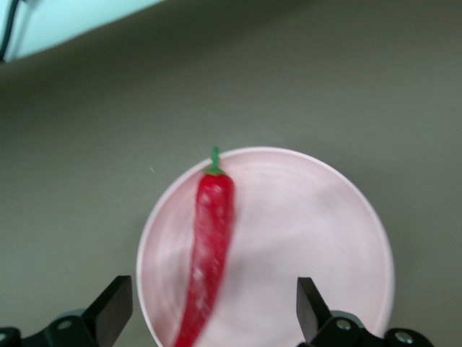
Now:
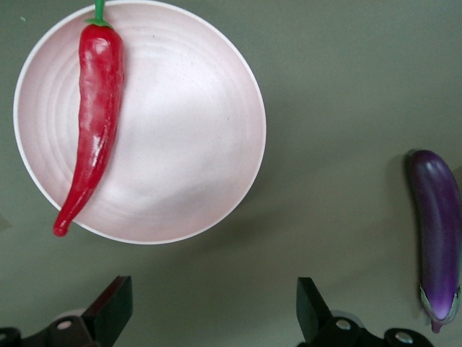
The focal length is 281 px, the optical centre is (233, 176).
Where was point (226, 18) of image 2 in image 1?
[330, 149]
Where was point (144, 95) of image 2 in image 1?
[252, 229]
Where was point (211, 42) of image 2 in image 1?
[320, 176]
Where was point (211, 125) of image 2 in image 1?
[322, 257]
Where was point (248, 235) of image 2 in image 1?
out of view
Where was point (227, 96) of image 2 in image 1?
[339, 226]
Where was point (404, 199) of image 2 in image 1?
out of view
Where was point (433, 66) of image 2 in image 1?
out of view
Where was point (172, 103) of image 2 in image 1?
[280, 236]
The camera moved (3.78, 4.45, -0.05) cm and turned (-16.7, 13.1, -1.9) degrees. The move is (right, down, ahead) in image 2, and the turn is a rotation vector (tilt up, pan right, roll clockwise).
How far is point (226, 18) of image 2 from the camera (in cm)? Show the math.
Match in image 1: (330, 149)
Lens distortion: small
With the camera's turn undone = (330, 149) rotated by (16.7, -13.1, 1.9) degrees = (268, 67)
Disparity in y = 67 - 18 = 49 px
Pixels from centre = 67 - 176 = -109 px
Depth = (focal length * move down - pixels from centre * move ahead) / disparity = (281 * 4.45 - (-109) * (-0.05)) / 49 = (1250.45 - 5.45) / 49 = 1245 / 49 = 25.4 cm
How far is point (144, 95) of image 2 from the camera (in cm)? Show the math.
Match in image 1: (252, 229)
Lens distortion: small
With the camera's turn undone = (252, 229) rotated by (16.7, -13.1, 1.9) degrees = (187, 146)
Disparity in y = 146 - 95 = 51 px
Pixels from centre = 146 - 176 = -30 px
Depth = (focal length * move down - pixels from centre * move ahead) / disparity = (281 * 4.45 - (-30) * (-0.05)) / 51 = (1250.45 - 1.5) / 51 = 1248.95 / 51 = 24.5 cm
